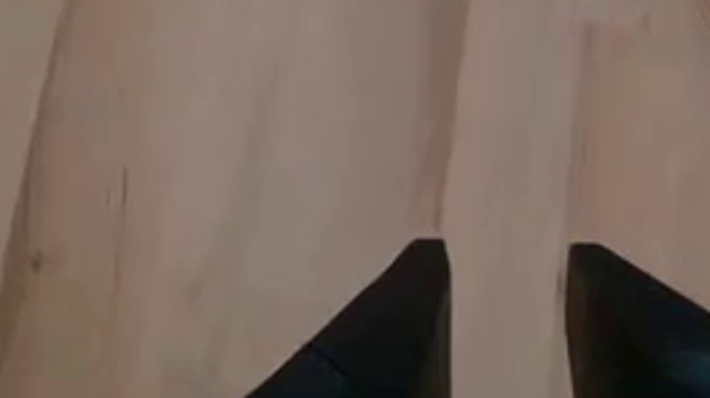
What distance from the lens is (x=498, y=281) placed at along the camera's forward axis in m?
0.313

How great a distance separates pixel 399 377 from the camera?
7.0cm

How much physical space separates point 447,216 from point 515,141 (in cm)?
3.9

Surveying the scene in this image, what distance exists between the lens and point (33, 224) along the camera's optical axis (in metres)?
0.290

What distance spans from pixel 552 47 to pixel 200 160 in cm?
13.7

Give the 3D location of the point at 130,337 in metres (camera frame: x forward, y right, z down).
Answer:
(0.291, -0.071, 0.044)

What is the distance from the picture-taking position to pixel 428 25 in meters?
0.318

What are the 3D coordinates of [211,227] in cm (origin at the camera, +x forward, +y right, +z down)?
(29.9, -4.7, 0.9)

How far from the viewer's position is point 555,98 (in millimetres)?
323

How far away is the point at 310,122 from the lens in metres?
0.307

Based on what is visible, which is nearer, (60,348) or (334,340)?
(334,340)

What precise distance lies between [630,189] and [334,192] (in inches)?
4.46

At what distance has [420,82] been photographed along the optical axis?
0.315 m

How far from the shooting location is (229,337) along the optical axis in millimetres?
296

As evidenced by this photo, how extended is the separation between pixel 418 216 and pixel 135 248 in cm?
9.6

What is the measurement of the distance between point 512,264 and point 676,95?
97 mm

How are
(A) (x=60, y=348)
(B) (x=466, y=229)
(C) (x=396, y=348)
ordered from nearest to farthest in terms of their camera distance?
(C) (x=396, y=348) < (A) (x=60, y=348) < (B) (x=466, y=229)

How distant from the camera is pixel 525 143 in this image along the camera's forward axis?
1.048 ft

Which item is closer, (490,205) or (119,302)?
(119,302)

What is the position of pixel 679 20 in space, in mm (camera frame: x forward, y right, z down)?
(335, 130, -72)

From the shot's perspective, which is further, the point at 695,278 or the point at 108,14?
the point at 695,278

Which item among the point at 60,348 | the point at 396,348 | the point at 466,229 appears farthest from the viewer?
the point at 466,229

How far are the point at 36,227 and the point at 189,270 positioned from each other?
0.163 ft
